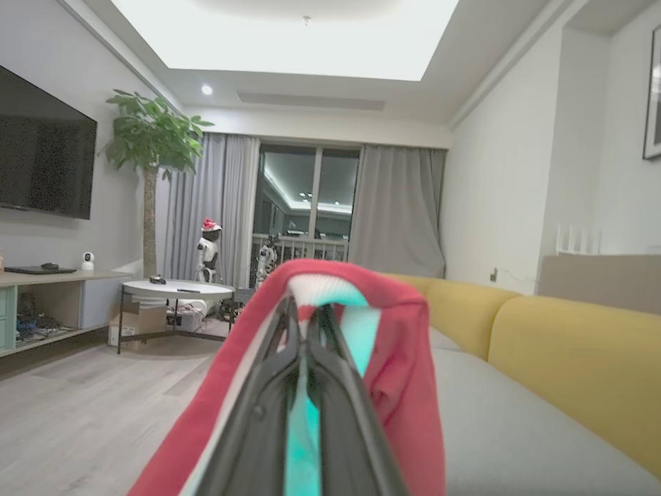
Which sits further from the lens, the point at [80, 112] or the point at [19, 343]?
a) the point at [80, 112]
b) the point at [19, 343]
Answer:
a
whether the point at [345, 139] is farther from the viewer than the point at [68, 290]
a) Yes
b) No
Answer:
a
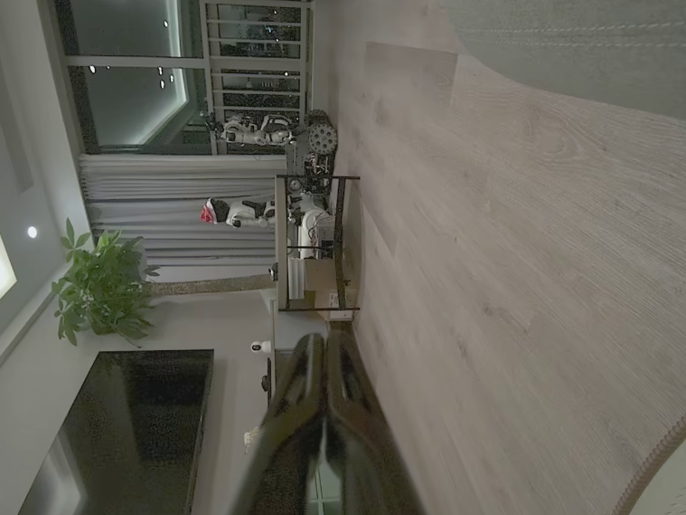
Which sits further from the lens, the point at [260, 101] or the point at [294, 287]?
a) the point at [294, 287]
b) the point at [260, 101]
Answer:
b
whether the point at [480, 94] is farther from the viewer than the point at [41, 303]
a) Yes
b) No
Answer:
b
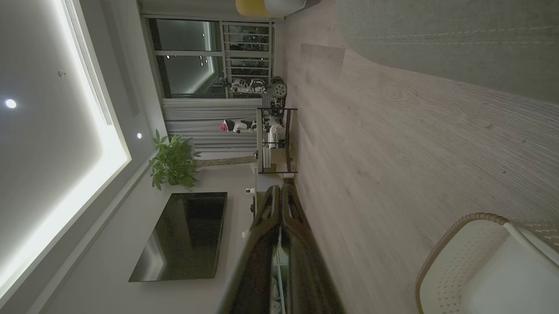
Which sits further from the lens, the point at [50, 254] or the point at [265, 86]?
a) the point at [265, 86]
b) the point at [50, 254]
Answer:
a
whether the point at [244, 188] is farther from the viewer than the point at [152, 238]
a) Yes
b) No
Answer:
a
